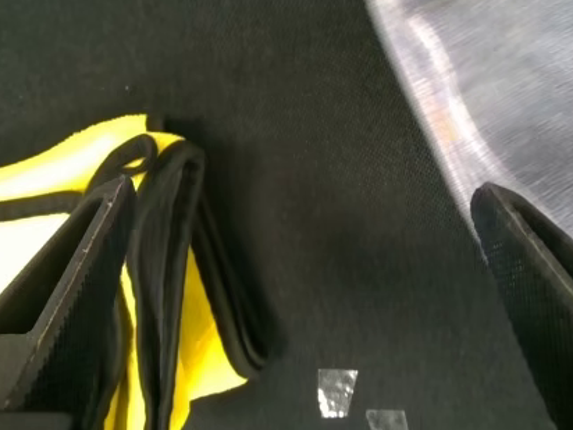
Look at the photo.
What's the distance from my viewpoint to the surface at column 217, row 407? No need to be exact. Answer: Around 0.25 m.
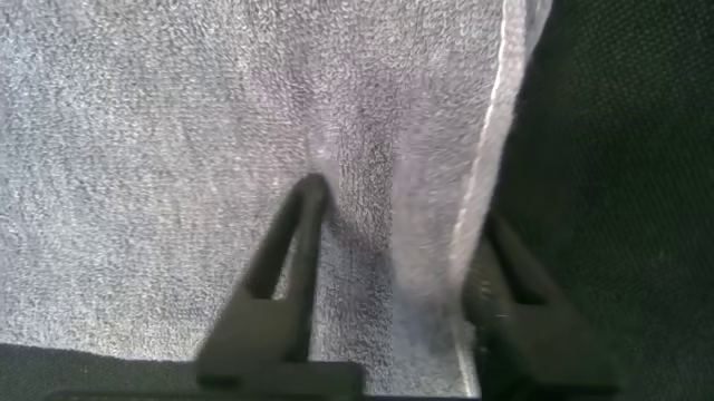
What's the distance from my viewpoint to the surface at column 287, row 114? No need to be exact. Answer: Around 0.12 m.
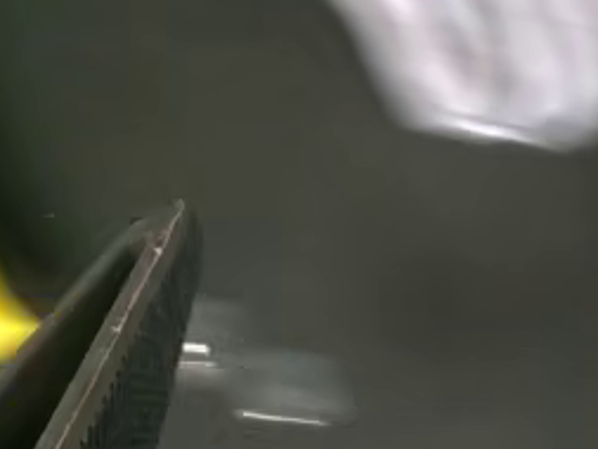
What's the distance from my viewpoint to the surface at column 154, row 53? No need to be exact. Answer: Around 0.24 m.
